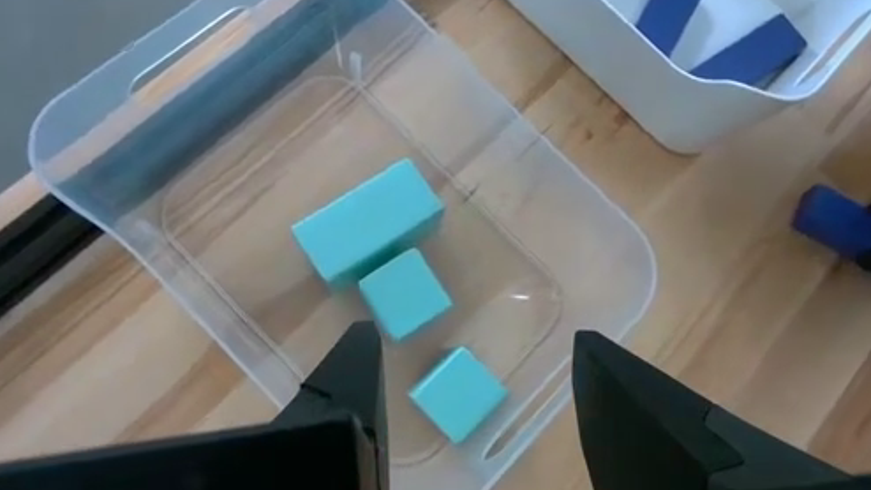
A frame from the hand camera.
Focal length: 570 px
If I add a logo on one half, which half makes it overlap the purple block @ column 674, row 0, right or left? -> Right
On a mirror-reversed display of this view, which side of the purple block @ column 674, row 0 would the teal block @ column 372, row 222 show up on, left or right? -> Right
